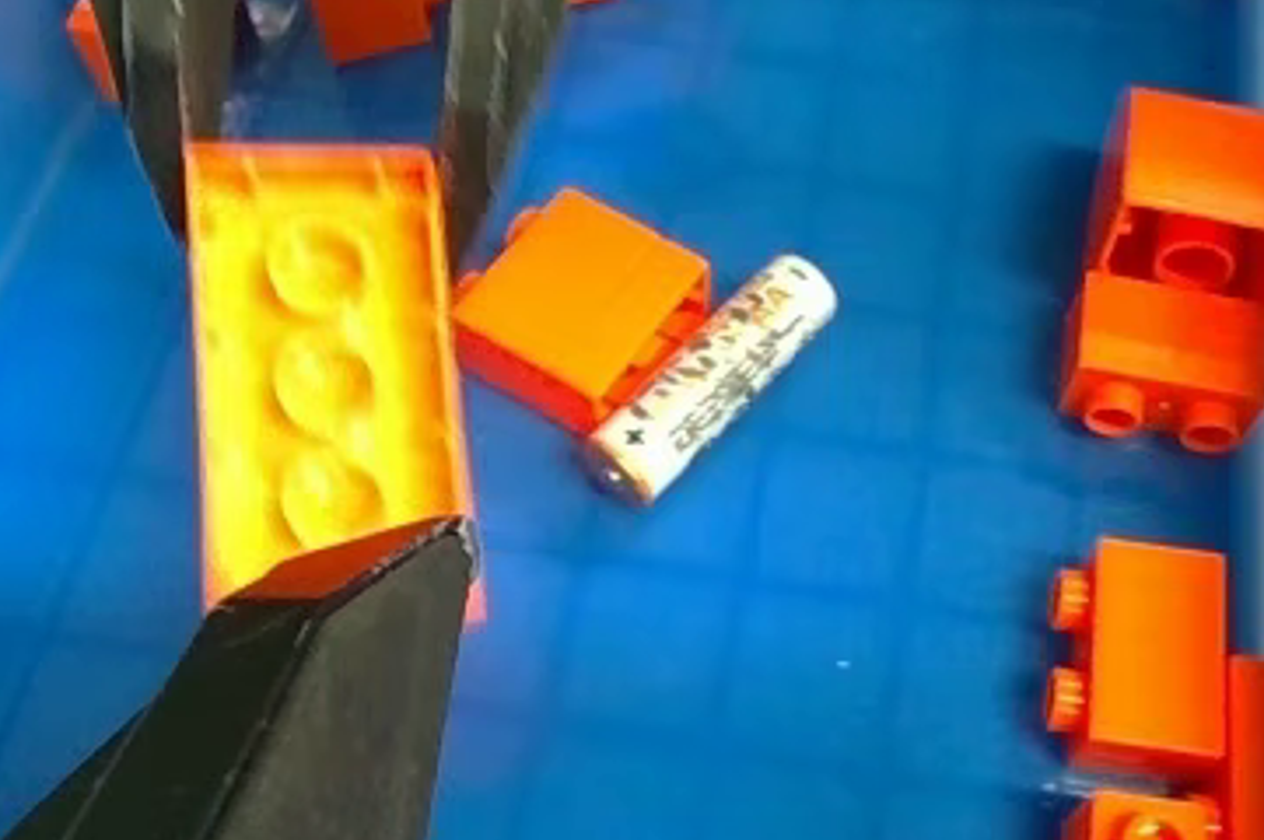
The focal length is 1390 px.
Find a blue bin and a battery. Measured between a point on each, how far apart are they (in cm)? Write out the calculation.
Blue bin: at (747, 754), depth: about 19.0 cm
Battery: at (649, 442), depth: about 19.5 cm
Difference in the image plane: about 4.5 cm
Depth difference = 19.5 - 19.0 = 0.5 cm
Total distance = sqrt(difference in the image plane^2 + depth difference^2) = sqrt(4.5^2 + 0.5^2) = 4.5 cm
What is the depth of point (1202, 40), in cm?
25.7
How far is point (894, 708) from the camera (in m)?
0.194
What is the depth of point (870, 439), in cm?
21.2
